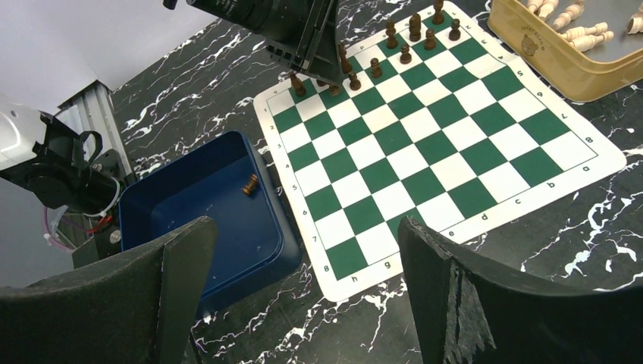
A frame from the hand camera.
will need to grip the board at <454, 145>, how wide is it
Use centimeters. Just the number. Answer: 33.2
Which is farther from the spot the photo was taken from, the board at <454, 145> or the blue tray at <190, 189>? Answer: blue tray
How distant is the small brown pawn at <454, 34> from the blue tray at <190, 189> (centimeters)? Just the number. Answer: 42.5
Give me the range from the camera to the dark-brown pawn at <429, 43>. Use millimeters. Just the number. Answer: 452
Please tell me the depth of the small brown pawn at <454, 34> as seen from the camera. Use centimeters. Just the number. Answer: 44.8
